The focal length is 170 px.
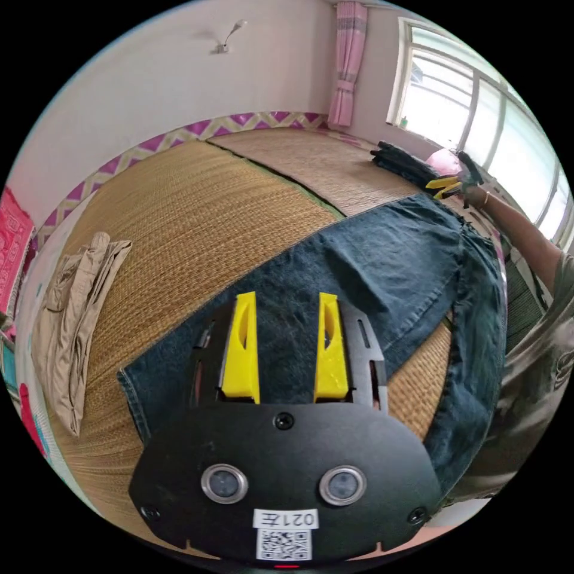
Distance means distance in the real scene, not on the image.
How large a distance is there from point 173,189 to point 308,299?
537 mm

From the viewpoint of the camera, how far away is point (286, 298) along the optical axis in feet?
0.685

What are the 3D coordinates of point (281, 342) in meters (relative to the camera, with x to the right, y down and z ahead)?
(-0.010, 0.057, 0.182)

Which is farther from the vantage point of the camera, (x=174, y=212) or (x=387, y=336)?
(x=174, y=212)

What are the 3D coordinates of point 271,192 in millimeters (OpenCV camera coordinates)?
(-44, -227, 351)

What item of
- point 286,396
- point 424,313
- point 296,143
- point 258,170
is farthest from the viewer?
point 296,143

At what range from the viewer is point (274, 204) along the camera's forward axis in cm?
32.4

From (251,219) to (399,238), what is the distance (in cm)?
30.3

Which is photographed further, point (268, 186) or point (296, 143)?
point (296, 143)

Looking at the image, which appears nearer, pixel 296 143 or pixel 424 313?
pixel 424 313

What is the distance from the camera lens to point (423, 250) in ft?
0.948

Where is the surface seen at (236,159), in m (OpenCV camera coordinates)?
(-0.211, -0.511, 0.521)

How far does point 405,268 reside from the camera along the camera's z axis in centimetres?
25.7

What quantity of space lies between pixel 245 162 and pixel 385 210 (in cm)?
50.4

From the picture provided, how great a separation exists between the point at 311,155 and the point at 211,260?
0.693m

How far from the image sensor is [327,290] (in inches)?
8.57

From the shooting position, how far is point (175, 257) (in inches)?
9.57

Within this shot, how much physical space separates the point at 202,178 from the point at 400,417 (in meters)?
0.702

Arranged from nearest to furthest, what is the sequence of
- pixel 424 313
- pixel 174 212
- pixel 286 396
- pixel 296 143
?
pixel 286 396 → pixel 424 313 → pixel 174 212 → pixel 296 143

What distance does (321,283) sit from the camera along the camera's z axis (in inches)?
8.79

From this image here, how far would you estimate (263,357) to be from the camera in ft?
0.563

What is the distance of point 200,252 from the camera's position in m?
0.250

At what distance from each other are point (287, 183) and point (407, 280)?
1.193 ft
